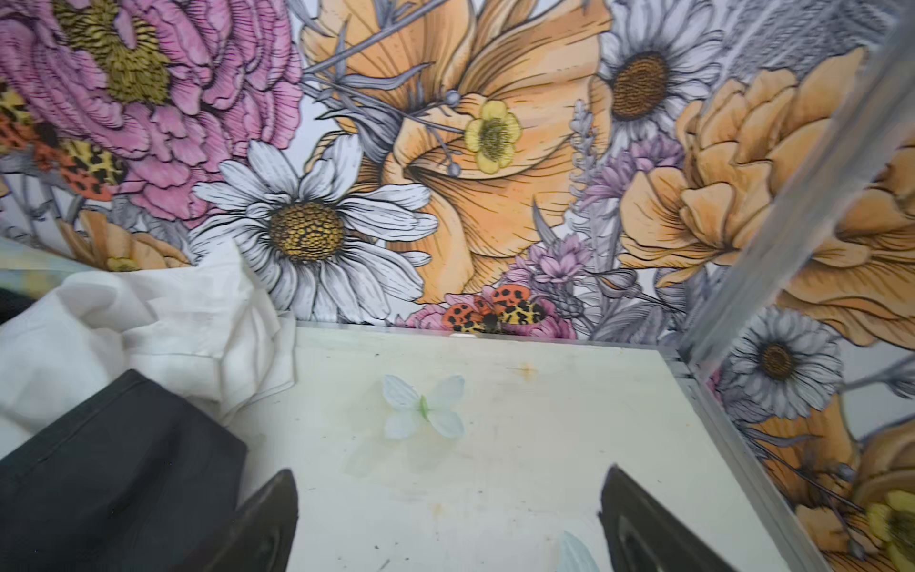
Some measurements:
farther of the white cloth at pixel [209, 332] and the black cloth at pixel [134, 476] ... the white cloth
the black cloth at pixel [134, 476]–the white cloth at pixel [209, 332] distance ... 14.2 cm
